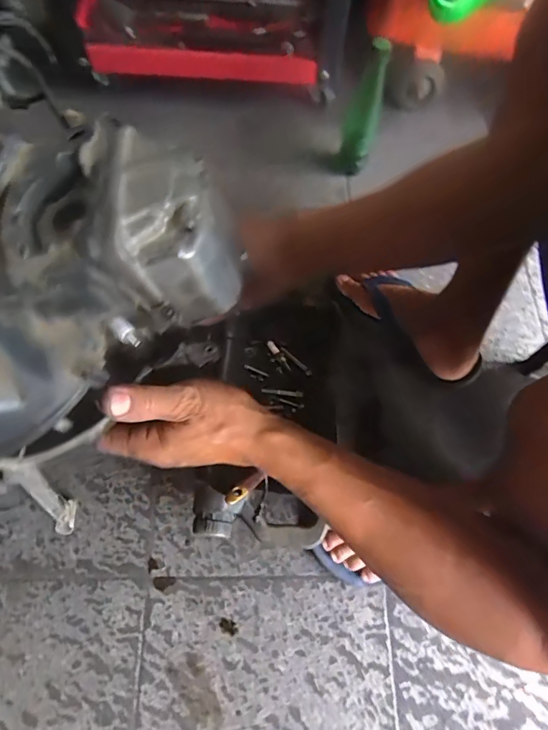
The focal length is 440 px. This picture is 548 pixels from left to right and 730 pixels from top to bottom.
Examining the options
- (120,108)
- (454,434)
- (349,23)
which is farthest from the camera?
(120,108)

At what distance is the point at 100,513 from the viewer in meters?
0.567

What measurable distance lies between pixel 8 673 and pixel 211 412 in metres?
0.449

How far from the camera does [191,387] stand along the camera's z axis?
0.307 meters

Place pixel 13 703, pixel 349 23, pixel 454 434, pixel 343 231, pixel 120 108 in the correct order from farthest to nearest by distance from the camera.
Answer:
pixel 120 108
pixel 349 23
pixel 454 434
pixel 13 703
pixel 343 231

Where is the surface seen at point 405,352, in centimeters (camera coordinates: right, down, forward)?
(20.1, -1.9, 66.6)

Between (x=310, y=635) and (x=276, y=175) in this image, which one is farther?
(x=276, y=175)

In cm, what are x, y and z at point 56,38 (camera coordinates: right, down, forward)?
(-48.9, -73.4, 98.7)

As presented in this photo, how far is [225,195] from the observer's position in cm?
76.1

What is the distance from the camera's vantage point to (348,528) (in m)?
0.302

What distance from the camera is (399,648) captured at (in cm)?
52.1

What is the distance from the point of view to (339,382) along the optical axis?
68.0 centimetres

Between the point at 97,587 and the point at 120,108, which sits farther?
the point at 120,108

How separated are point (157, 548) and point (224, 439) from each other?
0.323 m

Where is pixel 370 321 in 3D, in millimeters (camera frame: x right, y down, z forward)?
(148, -67, 670)

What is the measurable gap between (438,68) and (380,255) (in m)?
0.590

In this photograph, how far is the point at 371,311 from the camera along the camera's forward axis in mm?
666

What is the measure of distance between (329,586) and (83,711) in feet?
1.016

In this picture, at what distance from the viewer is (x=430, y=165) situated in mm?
389

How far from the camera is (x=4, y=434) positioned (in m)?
0.265

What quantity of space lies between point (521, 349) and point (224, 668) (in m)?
0.610

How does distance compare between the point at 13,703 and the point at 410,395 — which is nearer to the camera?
the point at 13,703

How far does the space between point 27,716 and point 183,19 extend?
1064 millimetres
